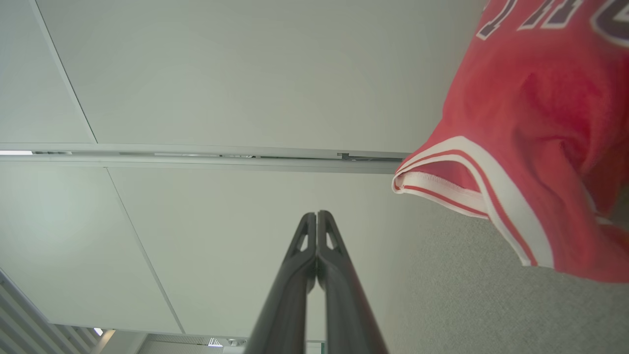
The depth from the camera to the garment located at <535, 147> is 10.3 cm.
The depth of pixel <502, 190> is 11.7 cm.
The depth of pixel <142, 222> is 92.7 cm.
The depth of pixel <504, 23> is 13.4 cm.
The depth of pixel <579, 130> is 9.3 cm.
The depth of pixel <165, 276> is 107.9 cm.
